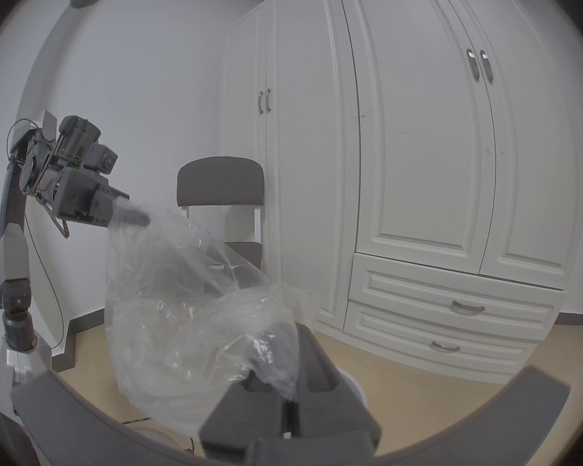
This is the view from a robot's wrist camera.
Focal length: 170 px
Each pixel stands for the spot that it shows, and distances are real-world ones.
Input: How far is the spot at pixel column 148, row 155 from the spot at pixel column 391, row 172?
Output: approx. 1147 millimeters
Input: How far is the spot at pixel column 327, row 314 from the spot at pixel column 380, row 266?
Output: approx. 333 millimeters
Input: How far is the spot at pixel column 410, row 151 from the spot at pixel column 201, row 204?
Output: approx. 777 millimeters
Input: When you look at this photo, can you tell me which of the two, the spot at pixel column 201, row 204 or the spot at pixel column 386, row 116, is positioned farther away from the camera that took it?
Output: the spot at pixel column 201, row 204
